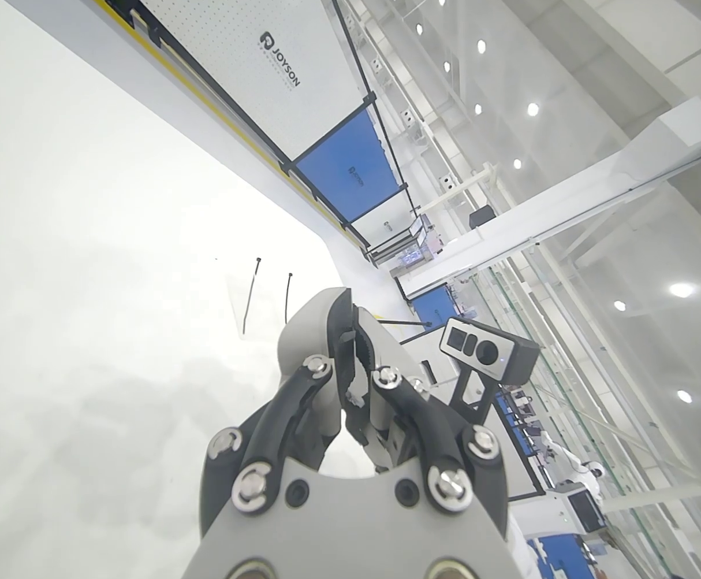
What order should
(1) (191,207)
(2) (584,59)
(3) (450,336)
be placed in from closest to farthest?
(3) (450,336), (1) (191,207), (2) (584,59)

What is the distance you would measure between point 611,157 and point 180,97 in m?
3.180

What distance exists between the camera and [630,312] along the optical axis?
3.135m

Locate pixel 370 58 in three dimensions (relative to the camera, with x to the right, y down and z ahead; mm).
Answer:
(316, -3743, 4239)

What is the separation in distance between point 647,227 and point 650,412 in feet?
7.751

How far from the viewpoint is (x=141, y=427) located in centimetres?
18.5

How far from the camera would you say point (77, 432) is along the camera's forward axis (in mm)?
154

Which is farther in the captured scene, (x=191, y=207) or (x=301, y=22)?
(x=301, y=22)

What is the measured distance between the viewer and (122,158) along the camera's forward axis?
10.31 inches

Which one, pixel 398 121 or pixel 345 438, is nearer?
pixel 345 438

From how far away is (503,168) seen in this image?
377.6 centimetres

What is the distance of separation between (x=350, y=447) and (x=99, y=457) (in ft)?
1.004

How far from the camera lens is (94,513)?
0.148 meters

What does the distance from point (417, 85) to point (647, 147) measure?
3.436 meters

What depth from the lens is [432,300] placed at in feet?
11.780

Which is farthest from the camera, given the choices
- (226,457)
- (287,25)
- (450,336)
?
(287,25)

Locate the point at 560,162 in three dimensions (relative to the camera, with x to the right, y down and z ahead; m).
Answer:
(2.397, -1.443, 3.000)

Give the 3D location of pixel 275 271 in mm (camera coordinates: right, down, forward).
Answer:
(-129, -30, 436)

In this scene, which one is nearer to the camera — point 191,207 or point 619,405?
point 191,207

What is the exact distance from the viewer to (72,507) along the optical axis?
14.1 centimetres

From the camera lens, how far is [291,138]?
6.830 ft

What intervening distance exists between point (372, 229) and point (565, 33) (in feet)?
8.419

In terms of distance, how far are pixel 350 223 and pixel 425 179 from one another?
1.840 m
